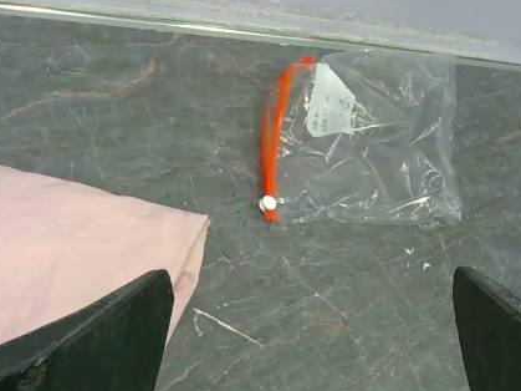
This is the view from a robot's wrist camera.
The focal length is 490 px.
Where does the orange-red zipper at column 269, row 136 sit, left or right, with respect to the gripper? Left.
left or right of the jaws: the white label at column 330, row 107 Right.
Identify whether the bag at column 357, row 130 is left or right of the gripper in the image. Right.
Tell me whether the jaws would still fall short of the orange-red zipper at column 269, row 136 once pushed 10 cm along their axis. Yes.
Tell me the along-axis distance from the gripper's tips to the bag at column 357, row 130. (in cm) 35.4 cm.
